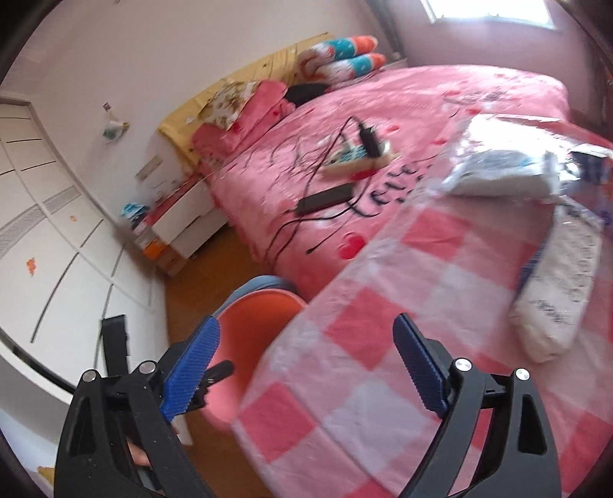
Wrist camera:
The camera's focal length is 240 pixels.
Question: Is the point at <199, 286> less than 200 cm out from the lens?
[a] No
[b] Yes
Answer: b

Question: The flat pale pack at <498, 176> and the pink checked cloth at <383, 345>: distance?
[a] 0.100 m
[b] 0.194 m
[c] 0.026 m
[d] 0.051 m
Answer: b

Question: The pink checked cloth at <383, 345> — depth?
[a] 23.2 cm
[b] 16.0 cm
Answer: b

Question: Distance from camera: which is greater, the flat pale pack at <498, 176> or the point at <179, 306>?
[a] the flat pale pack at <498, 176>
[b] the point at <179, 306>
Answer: b

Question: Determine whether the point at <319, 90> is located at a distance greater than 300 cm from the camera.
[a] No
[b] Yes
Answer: a

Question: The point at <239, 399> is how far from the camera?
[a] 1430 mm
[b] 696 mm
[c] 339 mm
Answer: c

